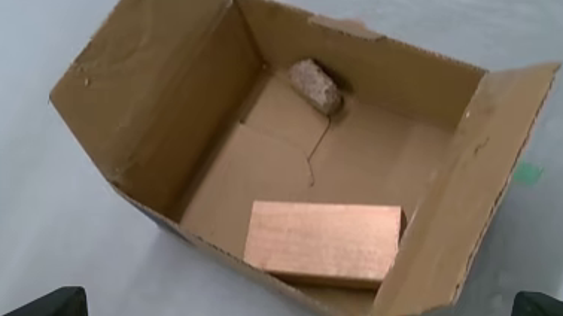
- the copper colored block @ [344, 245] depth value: 45.8 centimetres
